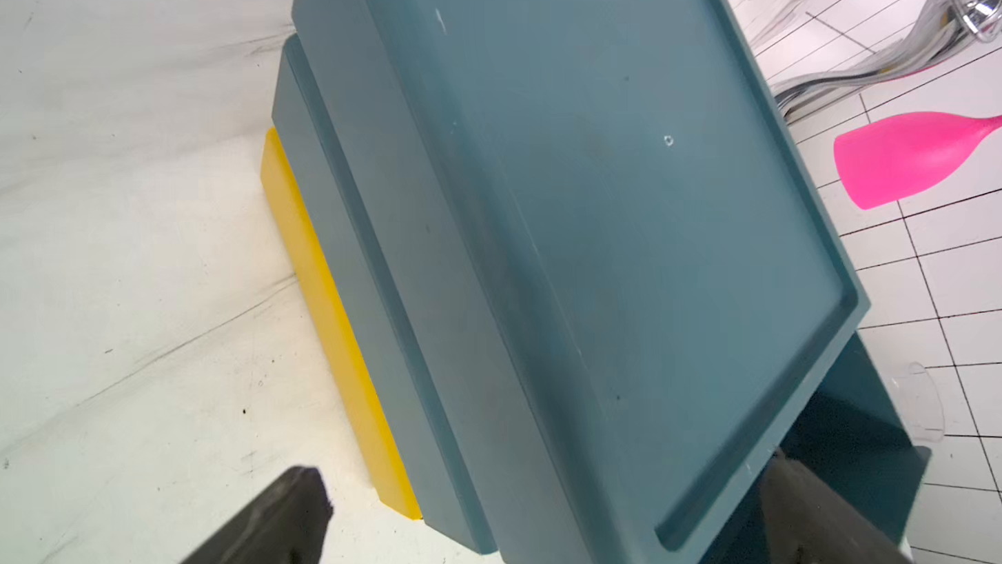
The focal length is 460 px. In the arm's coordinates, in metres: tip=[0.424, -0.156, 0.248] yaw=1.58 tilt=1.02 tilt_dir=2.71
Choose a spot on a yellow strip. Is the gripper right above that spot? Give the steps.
Yellow strip: at (390, 479)
Going straight down, the gripper lands at: (302, 449)
Gap right in the image ≈ 0.032 m
Gap up in the image ≈ -0.012 m
Image right, in the arm's axes = (cos(yaw), sin(yaw)) = (cos(1.58), sin(1.58)) = (-0.009, 1.000)
Image up, in the arm's axes = (-sin(yaw), cos(yaw)) = (-1.000, -0.009)
Move = gap right · image right + gap up · image up = 0.032 · (-0.009, 1.000) + (-0.012) · (-1.000, -0.009) = (0.012, 0.032) m
New position = tip + move = (0.424, -0.156) + (0.012, 0.032) = (0.436, -0.124) m
Length of the move = √(0.012² + 0.032²) = 0.034 m
Lined up (within 0.02 m)? 0.034 ≥ 0.02, so no
